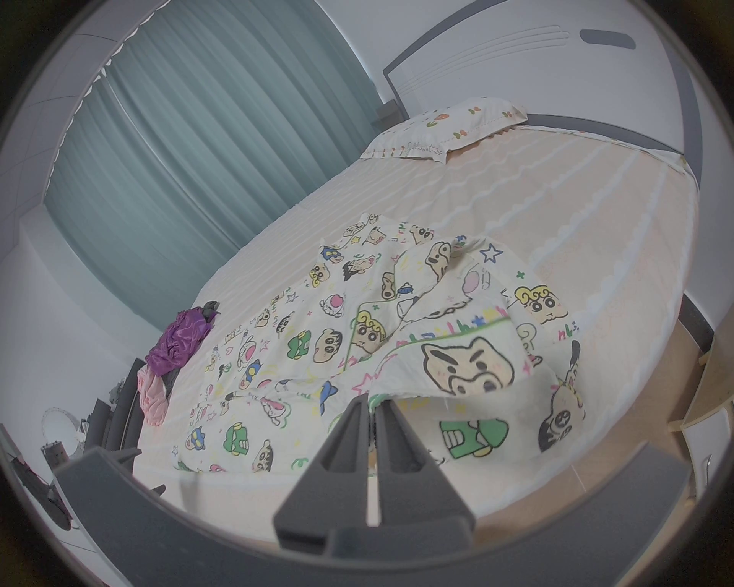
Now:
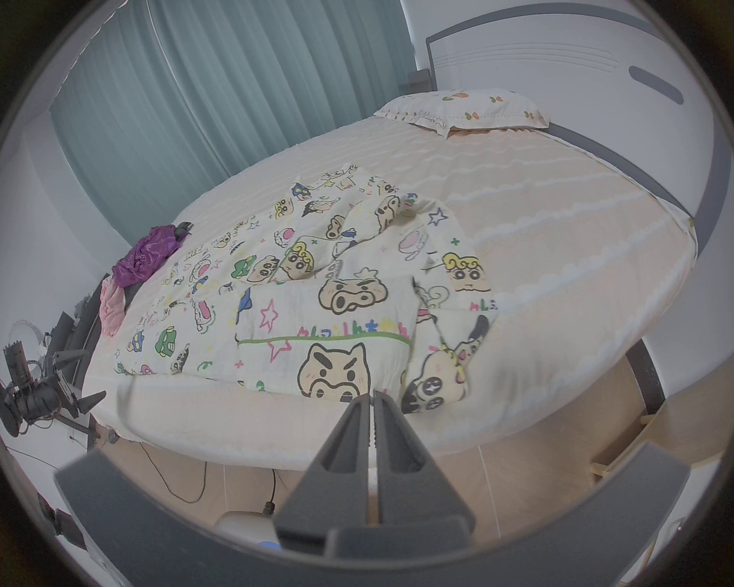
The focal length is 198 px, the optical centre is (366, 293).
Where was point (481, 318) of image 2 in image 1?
[574, 343]
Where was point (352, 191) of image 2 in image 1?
[387, 243]
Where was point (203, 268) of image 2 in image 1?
[250, 351]
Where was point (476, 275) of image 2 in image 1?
[551, 303]
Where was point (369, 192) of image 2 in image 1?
[403, 240]
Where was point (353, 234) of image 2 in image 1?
[410, 289]
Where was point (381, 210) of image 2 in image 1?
[433, 259]
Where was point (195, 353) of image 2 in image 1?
[281, 450]
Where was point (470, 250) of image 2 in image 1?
[535, 279]
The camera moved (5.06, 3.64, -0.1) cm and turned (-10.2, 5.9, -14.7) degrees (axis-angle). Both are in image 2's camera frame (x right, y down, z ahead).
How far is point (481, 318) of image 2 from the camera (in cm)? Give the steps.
In image 1: (574, 343)
Lens distortion: too large to triangulate
Estimated depth ≈ 12.6 cm
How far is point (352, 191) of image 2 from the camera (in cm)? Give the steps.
In image 1: (387, 243)
Lens distortion: too large to triangulate
Estimated depth ≈ 28.2 cm
